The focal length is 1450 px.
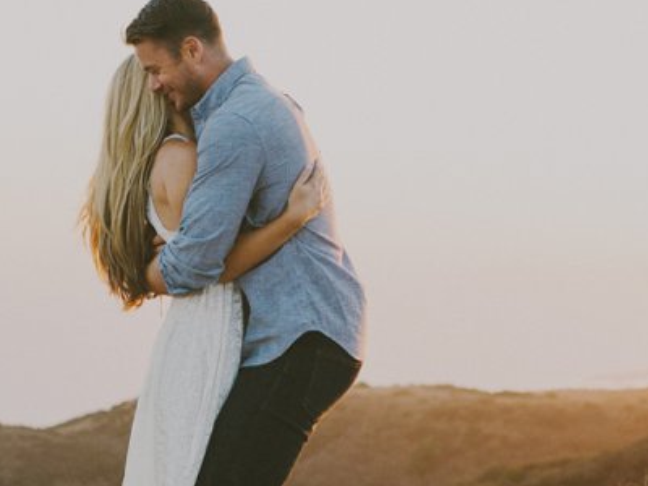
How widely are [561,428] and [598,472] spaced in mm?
5870

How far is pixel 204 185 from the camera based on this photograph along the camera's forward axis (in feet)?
13.5

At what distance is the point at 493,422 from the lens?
96.8 ft

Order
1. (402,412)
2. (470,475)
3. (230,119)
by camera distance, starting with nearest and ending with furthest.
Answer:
(230,119), (470,475), (402,412)

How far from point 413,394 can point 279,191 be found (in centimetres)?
2831

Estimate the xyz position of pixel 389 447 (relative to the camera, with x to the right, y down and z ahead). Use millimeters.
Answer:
(1298, 4052, 28681)

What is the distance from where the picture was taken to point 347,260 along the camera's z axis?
447cm

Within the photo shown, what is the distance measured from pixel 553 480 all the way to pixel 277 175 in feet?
66.0

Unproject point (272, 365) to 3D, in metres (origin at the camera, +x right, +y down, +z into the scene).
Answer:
(-0.15, 0.36, 4.25)

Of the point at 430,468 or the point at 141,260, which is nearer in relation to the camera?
the point at 141,260

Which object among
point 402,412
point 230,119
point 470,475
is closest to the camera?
point 230,119

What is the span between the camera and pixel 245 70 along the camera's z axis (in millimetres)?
4378

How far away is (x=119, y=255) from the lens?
14.4 ft

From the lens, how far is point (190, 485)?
4.34 metres

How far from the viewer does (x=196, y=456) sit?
4318 mm

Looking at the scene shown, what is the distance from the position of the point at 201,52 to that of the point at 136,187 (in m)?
0.44

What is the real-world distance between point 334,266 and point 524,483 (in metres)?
19.7

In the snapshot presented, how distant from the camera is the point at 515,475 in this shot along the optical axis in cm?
2439

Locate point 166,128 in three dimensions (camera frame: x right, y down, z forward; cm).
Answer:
(-48, -35, 439)

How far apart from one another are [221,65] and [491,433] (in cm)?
2508

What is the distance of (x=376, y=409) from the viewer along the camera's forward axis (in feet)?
102

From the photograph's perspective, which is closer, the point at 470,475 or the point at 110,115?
the point at 110,115

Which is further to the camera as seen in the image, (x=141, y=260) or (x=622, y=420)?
(x=622, y=420)
